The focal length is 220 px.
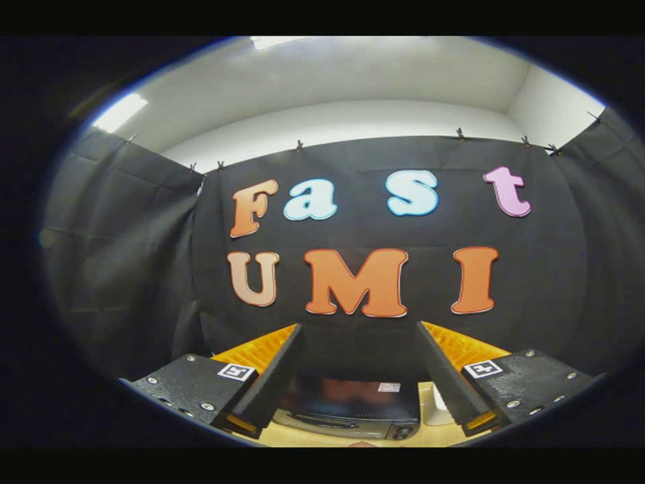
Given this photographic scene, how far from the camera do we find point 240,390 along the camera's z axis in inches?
2.47

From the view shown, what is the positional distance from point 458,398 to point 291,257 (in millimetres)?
924

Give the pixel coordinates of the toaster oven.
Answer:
[349, 402]

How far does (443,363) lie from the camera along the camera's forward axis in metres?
0.081

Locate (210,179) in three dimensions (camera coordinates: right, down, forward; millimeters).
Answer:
(-735, -454, 1237)

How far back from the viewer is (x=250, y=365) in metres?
0.091

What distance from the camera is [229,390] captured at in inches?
2.37

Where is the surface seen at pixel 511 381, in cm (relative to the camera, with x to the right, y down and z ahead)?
(6.8, 6.2, 4.2)

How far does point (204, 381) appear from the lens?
0.064m

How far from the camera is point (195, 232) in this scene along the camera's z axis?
1.169m

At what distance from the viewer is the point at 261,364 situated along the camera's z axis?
93mm

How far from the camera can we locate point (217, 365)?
3.07 inches
